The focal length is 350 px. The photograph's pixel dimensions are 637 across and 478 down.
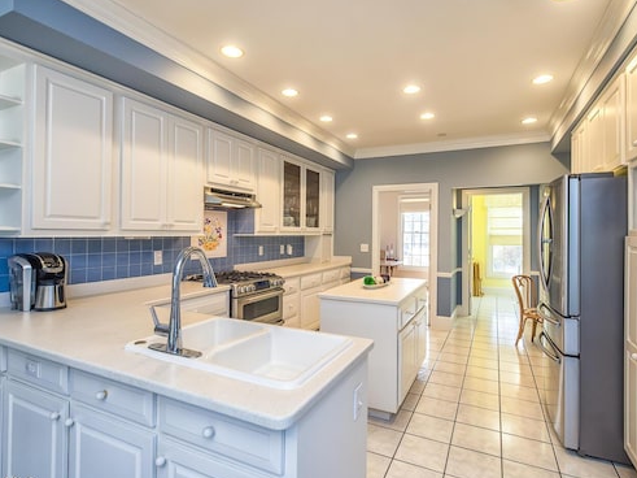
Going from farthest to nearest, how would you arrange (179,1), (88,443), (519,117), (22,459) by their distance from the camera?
(519,117)
(179,1)
(22,459)
(88,443)

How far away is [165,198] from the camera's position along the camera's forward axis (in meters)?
2.86

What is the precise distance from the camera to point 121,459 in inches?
51.7

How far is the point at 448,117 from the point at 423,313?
2226 mm

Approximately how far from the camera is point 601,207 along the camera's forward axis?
2062 mm

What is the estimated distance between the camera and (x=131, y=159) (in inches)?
102

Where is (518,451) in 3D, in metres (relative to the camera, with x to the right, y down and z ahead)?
(1.29, 1.36, 2.25)

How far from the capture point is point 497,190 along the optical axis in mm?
5214

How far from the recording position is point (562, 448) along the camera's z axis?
89.0 inches

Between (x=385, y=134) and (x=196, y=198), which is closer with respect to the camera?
(x=196, y=198)

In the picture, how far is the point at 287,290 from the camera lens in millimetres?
4051

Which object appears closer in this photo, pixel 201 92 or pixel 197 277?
pixel 201 92

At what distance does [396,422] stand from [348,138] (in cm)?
360

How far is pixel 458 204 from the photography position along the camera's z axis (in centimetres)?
548

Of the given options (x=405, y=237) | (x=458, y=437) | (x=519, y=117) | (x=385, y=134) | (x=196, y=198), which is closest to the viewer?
(x=458, y=437)

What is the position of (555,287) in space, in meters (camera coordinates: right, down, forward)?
(1.63, 0.33, 2.36)

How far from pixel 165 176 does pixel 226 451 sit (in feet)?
7.53

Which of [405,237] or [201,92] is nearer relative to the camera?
[201,92]

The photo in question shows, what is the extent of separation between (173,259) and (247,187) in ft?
3.43

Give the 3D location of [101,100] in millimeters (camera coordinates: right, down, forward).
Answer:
(-1425, -917, 2373)

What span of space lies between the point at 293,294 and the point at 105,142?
247 centimetres

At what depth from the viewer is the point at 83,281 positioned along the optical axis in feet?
8.67

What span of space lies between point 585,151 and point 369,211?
3.06m
